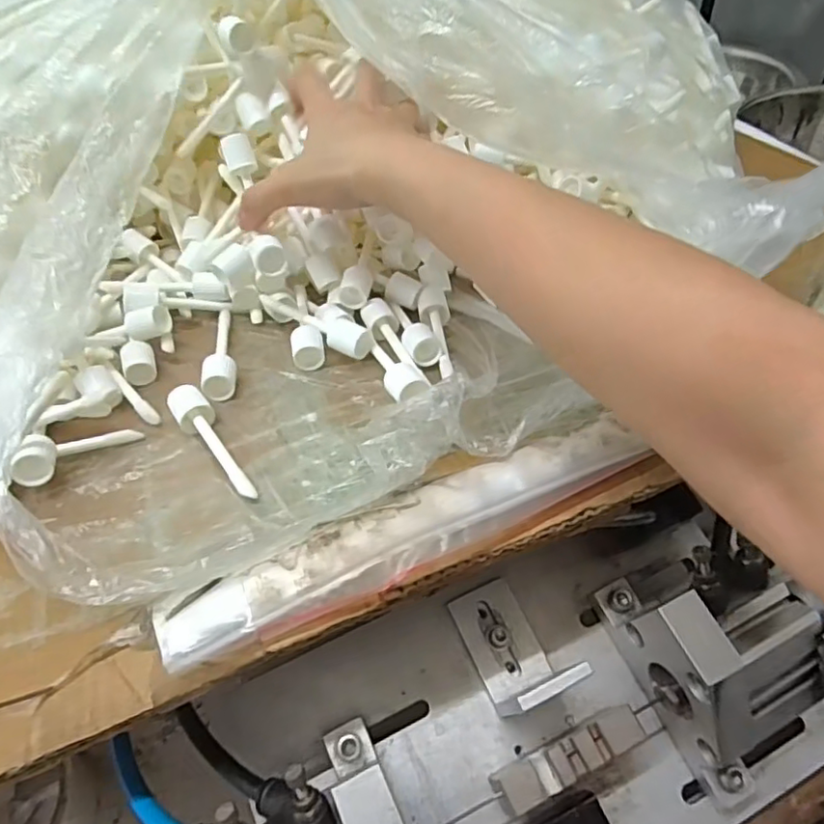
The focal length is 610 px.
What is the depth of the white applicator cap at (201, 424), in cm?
30.4
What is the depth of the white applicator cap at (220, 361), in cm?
36.1
